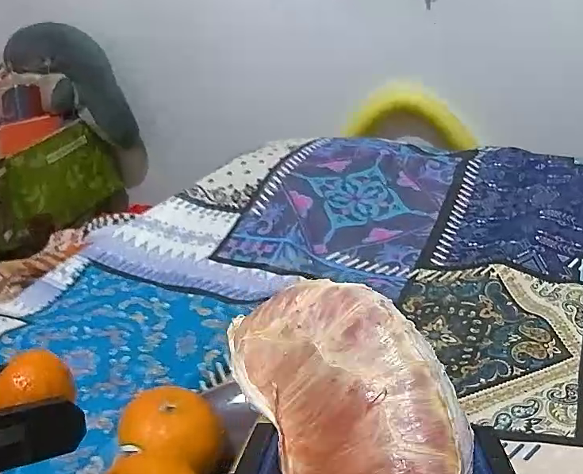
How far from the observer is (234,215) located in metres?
0.529

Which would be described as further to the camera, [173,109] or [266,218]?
[173,109]

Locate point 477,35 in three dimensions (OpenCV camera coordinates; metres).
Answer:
(0.439, -0.522, 1.097)

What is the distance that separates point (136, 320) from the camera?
1.389ft

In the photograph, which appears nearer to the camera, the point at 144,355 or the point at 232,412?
the point at 232,412

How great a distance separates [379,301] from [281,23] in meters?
1.311

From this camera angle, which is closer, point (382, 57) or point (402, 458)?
point (402, 458)

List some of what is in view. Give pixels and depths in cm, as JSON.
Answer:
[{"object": "wrapped pomelo segment", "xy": [365, 469], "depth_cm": 9.4}]

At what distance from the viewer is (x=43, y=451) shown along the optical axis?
0.125 meters

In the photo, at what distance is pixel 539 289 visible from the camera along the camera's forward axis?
0.368 m

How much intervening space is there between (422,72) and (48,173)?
3.652 ft

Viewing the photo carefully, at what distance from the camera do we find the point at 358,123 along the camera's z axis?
1.304 metres

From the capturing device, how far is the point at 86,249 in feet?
1.748

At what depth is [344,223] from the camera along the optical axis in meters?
0.498

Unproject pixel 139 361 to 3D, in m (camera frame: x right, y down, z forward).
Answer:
(-0.124, 0.094, 0.371)

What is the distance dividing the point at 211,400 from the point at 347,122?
113.4cm

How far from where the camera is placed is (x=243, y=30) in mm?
1325

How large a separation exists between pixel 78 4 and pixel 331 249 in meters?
1.518
